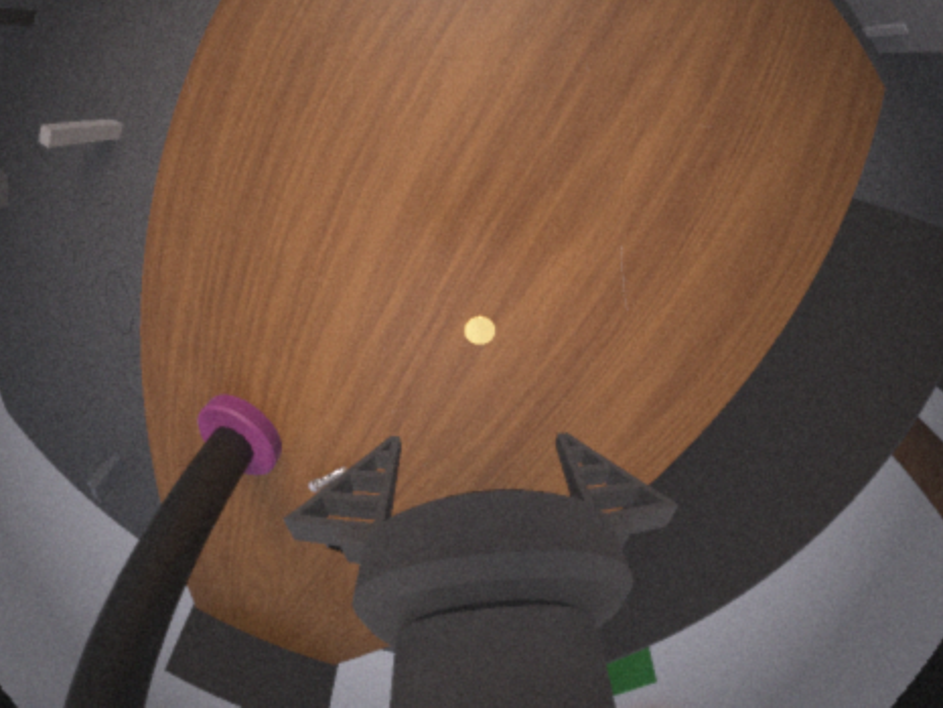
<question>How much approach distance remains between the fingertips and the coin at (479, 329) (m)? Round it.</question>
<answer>About 0.11 m.</answer>
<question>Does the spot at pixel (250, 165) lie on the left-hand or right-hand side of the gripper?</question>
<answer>Should be left.</answer>
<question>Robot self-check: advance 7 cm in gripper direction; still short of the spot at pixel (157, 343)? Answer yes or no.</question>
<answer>Yes</answer>
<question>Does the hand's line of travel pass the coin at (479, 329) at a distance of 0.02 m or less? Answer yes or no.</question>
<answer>Yes</answer>
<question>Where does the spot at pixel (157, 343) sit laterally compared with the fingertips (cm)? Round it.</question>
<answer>Roughly 30 cm left.</answer>
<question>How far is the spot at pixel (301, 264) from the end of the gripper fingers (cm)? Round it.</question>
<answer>About 17 cm from the spot at pixel (301, 264).</answer>
